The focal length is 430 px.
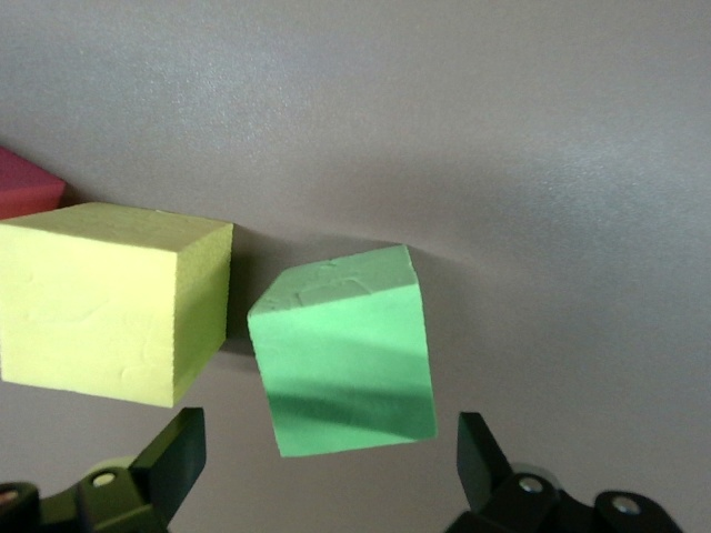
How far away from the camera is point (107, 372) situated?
0.505ft

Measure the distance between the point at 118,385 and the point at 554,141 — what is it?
200 millimetres

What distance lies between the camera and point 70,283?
0.14 m

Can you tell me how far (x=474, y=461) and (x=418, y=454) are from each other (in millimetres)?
113

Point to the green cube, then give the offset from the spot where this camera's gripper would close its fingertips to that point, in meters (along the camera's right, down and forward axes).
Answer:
(346, 356), offset (0.006, -0.032, -0.015)

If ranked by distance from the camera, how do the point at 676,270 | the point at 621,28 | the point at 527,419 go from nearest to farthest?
the point at 621,28 → the point at 676,270 → the point at 527,419

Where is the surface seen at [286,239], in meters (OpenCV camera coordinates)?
(-0.034, -0.015, 0.199)

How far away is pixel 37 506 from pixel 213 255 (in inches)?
3.98

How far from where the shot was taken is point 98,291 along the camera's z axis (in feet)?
0.48

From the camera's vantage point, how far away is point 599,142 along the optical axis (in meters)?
0.18

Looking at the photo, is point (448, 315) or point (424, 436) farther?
point (448, 315)

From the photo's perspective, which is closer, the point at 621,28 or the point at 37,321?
the point at 37,321

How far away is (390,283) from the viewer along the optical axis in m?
0.15

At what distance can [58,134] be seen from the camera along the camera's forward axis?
0.19m

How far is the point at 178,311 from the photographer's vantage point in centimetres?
15.0

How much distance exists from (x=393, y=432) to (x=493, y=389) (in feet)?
0.27

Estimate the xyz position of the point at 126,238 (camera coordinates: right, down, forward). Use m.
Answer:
(-0.081, -0.011, 0.149)

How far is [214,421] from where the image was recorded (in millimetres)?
228
